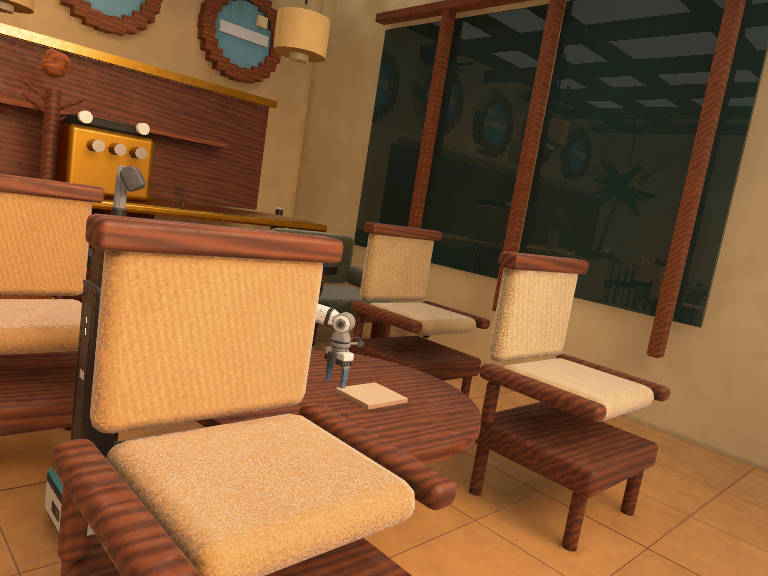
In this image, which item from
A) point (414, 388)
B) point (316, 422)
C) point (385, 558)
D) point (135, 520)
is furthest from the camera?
point (414, 388)

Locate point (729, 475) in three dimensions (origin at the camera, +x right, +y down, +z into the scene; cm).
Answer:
(235.4, 127.8, 393.3)

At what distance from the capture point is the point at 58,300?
2.872m

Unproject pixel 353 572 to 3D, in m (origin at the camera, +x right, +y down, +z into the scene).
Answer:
(-0.085, 0.791, 1.605)

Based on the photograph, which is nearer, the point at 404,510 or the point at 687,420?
the point at 404,510

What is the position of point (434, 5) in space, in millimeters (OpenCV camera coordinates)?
(539, -3014, 6157)

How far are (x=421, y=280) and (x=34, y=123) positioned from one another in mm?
3767

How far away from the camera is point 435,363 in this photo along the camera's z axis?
400.3 centimetres

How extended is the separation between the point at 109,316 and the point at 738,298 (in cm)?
433.7

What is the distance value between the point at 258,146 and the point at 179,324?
5542 millimetres

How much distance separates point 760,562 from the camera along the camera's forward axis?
2844mm

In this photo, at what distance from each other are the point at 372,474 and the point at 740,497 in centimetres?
314.4

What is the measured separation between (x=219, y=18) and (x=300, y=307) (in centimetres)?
631.3

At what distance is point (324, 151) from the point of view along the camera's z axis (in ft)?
25.712

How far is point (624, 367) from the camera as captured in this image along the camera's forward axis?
4859 mm

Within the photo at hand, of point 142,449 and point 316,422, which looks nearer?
point 142,449

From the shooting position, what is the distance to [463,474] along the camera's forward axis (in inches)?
129.91

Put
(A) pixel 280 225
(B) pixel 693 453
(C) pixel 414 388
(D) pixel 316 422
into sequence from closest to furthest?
(D) pixel 316 422
(C) pixel 414 388
(B) pixel 693 453
(A) pixel 280 225

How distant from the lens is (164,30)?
261.03 inches

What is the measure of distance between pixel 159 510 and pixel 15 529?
138.0 centimetres

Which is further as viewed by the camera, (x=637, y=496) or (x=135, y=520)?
(x=637, y=496)

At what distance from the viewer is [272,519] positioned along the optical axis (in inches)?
49.85

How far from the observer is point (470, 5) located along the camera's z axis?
5.833 m
